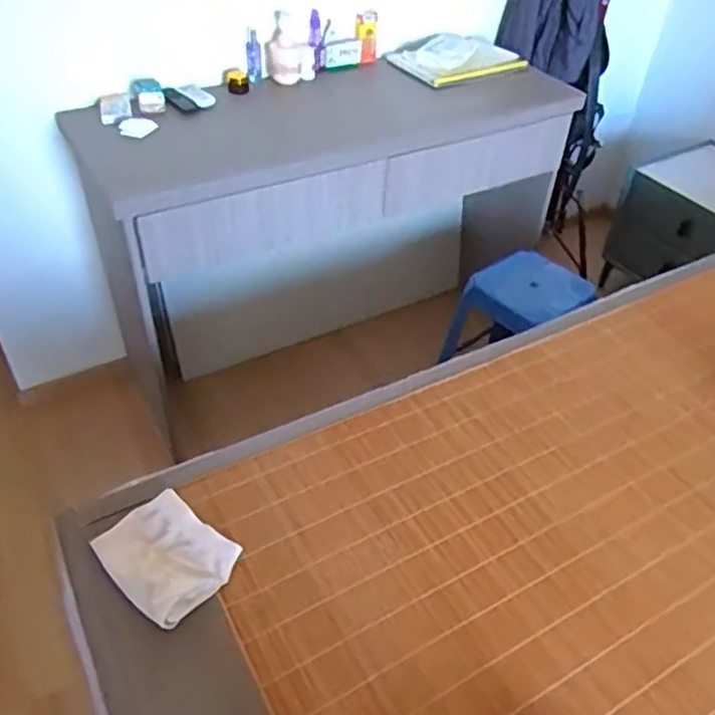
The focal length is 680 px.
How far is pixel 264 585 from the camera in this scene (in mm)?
955

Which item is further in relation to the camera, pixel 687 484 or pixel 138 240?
pixel 138 240

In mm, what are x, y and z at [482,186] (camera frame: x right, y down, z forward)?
(336, -460, 1819)

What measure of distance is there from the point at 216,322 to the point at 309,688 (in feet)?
4.435

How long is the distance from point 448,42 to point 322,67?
44.0 centimetres

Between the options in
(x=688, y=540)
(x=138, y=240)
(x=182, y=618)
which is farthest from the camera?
(x=138, y=240)

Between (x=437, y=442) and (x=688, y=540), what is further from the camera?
(x=437, y=442)

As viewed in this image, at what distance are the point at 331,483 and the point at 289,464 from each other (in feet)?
0.256

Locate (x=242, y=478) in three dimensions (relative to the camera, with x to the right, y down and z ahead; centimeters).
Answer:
(-18.6, 19.6, 109.7)

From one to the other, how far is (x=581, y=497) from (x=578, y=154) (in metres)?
1.471

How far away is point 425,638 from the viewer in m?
0.908

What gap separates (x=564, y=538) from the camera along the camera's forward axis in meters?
1.035

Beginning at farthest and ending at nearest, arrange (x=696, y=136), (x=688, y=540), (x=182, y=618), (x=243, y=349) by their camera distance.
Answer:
(x=696, y=136) → (x=243, y=349) → (x=688, y=540) → (x=182, y=618)

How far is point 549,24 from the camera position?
1.990m

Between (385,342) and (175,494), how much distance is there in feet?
4.063

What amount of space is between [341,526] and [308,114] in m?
1.158

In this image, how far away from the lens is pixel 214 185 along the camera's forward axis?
4.573ft

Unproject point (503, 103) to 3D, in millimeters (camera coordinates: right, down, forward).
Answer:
(385, -668, 1784)

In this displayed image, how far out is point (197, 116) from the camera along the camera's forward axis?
1632 mm

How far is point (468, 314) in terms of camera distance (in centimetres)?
185.9

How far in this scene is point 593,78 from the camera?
6.783ft

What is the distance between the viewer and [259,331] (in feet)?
7.035

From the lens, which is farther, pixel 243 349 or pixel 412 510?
pixel 243 349
